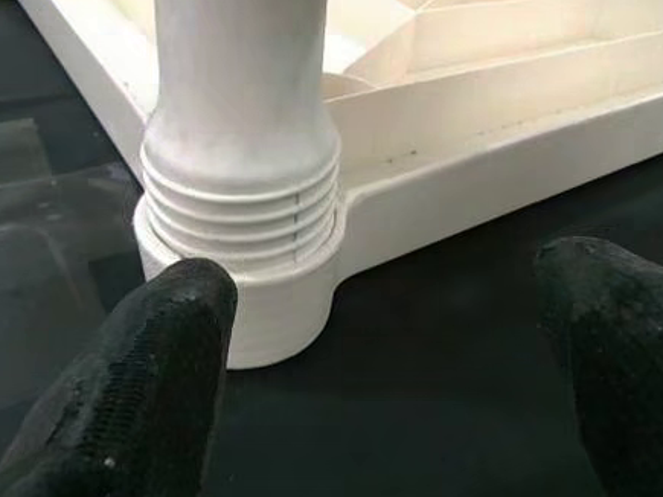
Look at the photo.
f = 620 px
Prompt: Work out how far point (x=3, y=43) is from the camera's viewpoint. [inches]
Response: 13.4

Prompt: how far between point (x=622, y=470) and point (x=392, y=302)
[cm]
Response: 13.5

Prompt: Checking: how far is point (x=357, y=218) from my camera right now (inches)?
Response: 7.6

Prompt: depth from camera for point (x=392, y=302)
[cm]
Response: 20.8

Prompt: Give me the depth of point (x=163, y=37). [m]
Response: 0.132

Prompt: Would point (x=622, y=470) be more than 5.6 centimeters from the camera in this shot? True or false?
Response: True.

